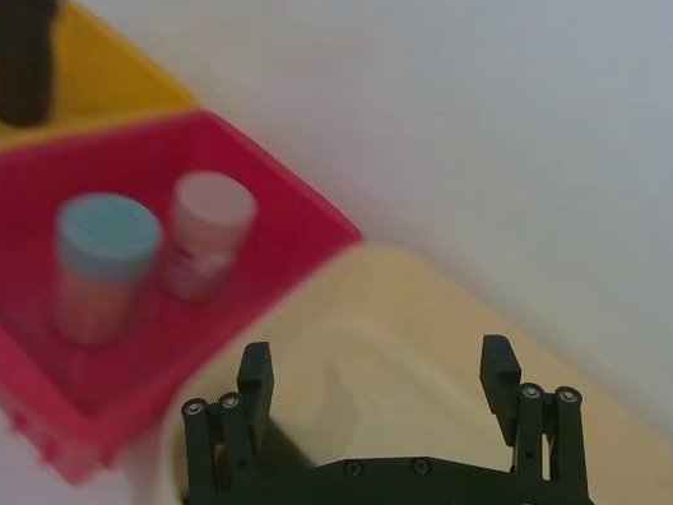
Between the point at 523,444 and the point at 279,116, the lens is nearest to the point at 523,444.
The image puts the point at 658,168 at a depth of 31.0 centimetres.
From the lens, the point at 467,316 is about 36.2 centimetres away.
